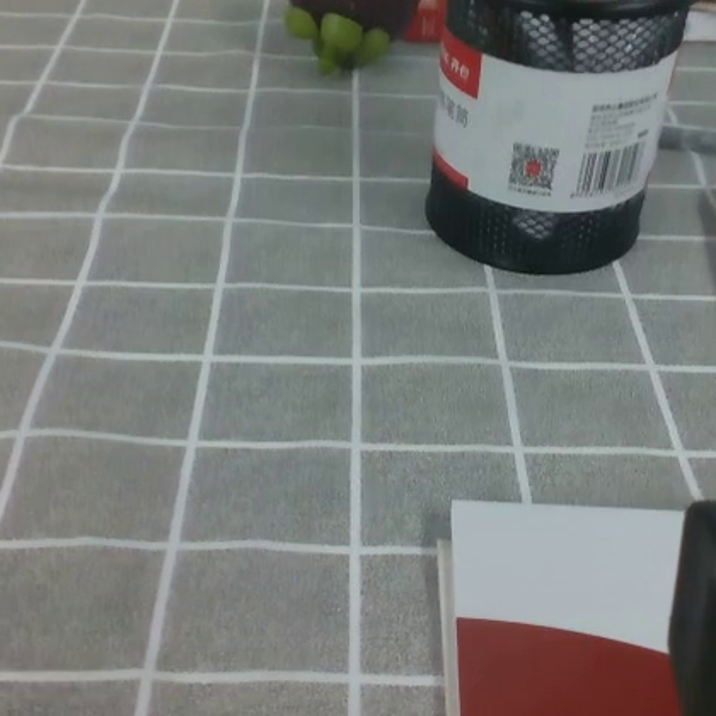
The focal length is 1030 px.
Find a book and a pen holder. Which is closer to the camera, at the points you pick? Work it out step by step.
Book: pixel (556, 592), depth ≈ 26.4 cm
Pen holder: pixel (553, 99), depth ≈ 33.5 cm
Depths: 26.4 < 33.5
Closer to the camera: book
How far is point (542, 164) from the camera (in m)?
0.351
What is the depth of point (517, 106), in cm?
34.0
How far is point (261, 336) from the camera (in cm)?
34.5
